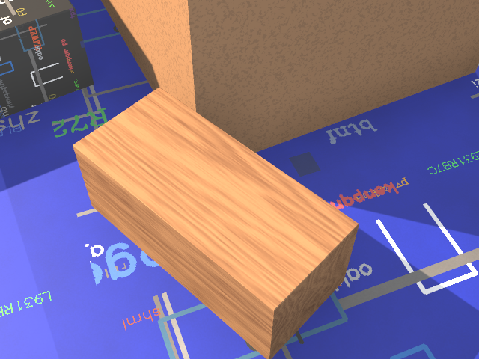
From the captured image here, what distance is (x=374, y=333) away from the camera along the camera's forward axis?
0.283 meters

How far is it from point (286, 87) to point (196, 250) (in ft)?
0.376

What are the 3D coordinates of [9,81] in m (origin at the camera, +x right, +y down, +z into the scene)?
(-0.137, -0.058, 0.356)

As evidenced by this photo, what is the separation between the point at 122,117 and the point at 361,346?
0.528 feet

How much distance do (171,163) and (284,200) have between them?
0.057 metres

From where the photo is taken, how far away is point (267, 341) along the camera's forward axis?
26.0 cm

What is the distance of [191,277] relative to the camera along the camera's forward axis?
0.924 ft

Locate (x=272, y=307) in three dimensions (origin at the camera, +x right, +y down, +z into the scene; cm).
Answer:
(1.3, 5.0, 23.5)

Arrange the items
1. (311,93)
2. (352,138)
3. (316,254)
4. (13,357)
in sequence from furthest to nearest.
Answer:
(352,138) → (311,93) → (13,357) → (316,254)

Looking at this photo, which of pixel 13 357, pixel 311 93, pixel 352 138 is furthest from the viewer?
pixel 352 138

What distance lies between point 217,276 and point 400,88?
18.9 cm

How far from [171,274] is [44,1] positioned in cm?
17.8

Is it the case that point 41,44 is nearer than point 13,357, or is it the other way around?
point 13,357

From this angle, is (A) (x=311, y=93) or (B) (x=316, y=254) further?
(A) (x=311, y=93)

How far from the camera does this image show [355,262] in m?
0.307

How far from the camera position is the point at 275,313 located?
23.8 cm

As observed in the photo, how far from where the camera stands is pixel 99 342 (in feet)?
0.917

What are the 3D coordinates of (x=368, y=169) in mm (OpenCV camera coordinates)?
(75, -6, 346)

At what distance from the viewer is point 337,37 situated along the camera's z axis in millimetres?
314

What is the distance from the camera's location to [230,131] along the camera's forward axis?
0.330 metres

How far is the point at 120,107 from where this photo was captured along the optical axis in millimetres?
378
